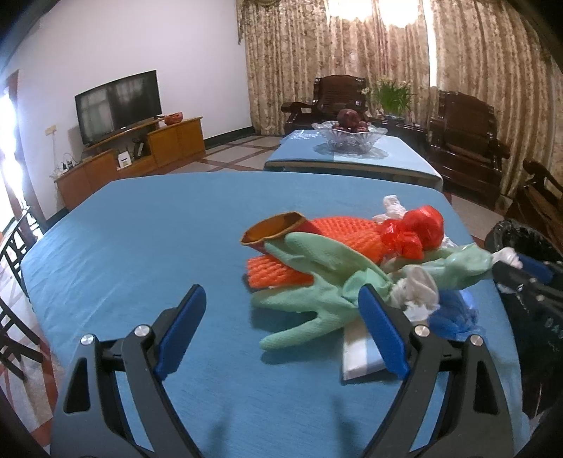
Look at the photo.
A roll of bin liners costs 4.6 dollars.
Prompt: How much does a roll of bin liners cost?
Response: 4.6 dollars

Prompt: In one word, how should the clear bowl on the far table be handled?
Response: Carefully

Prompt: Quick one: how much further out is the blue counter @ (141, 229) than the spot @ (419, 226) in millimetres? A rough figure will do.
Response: About 207 millimeters.

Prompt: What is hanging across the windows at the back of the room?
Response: Patterned curtains are hanging there.

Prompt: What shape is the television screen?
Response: The television screen is rectangular.

